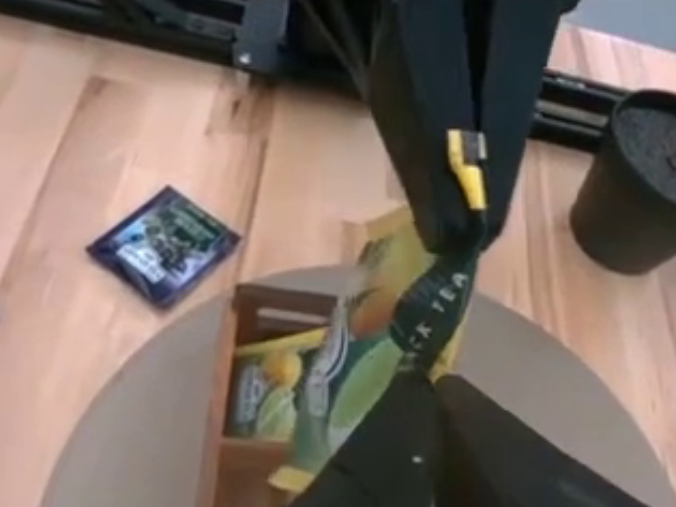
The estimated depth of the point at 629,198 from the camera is 47.0 centimeters.
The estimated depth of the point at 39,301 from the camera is 41.7 centimeters.
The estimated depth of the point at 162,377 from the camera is 40.4 centimeters.
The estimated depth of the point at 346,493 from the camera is 6.6 centimeters.
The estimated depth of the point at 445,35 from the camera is 10.8 centimeters.
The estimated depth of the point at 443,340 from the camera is 11.0 centimeters.
